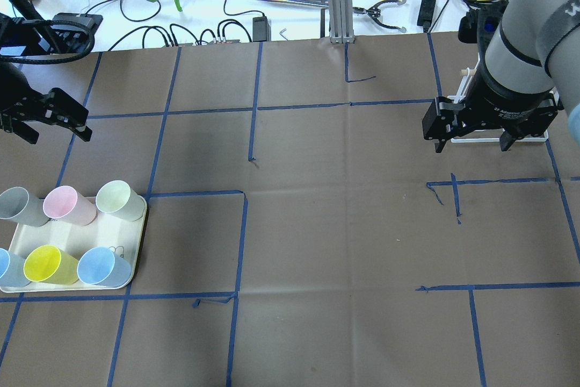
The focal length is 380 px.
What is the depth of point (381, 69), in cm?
102.9
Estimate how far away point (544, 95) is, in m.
0.37
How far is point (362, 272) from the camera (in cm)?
79.9
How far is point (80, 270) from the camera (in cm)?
76.2
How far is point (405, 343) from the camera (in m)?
0.74
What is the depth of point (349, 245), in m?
0.83
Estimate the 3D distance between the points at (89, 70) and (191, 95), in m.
0.34
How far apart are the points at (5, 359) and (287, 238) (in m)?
0.62
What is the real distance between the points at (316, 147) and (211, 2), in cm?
74.7
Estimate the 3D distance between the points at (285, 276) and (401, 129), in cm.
45.4
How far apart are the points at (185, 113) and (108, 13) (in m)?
0.64
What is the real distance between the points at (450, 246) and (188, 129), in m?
0.72
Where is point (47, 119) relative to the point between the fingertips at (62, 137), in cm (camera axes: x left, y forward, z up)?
-3.2, -7.1, 1.6
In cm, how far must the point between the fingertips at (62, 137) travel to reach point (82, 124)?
8.7
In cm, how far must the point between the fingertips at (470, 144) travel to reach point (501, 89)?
16.2
